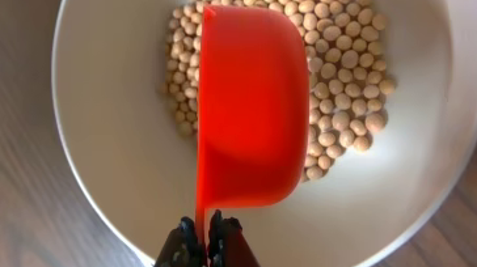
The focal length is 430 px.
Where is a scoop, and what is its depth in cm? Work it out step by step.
Pixel: (253, 60)
Opposite edges: (250, 206), (256, 8)
Size in the image = √((256 − 250)² + (206 − 8)²) = 198 px
Real size ≈ 4.9 cm
Distance from the camera = focal length × real size / size in the image = 430 × 4.9 / 198 = 10.6 cm
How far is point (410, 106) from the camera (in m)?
0.17
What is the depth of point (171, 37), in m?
0.23
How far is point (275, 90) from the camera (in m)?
0.10
